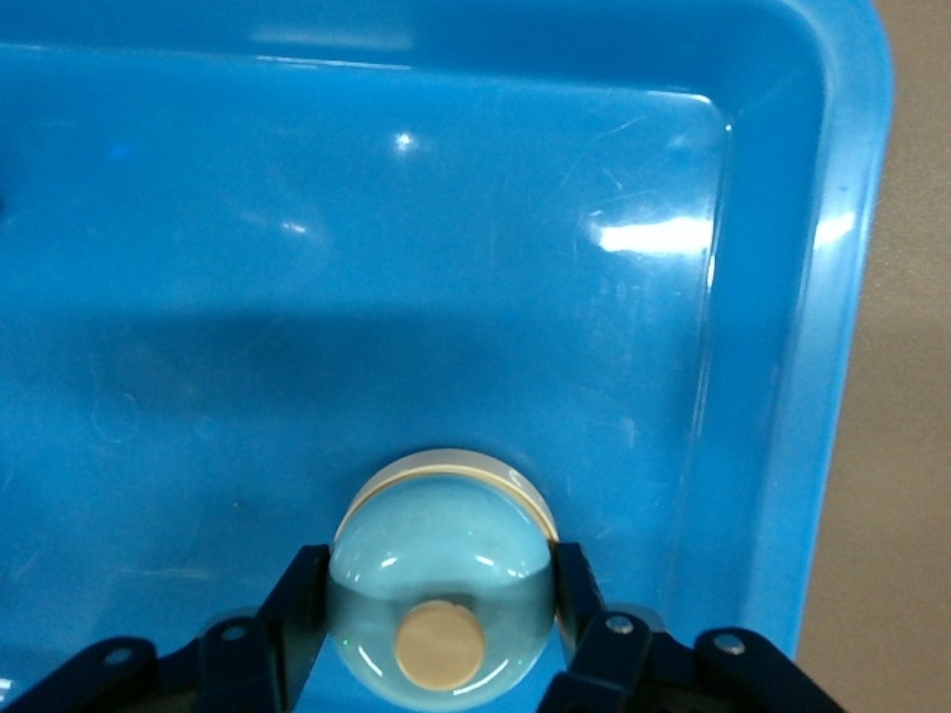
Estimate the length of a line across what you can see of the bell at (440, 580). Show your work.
Actual size ≈ 5.3 cm
Edges: (329, 580), (553, 580)
Size in pixels = 553 − 329 = 224 px
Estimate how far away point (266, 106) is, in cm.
16.2
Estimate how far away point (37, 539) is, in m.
0.185
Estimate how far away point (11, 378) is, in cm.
17.9
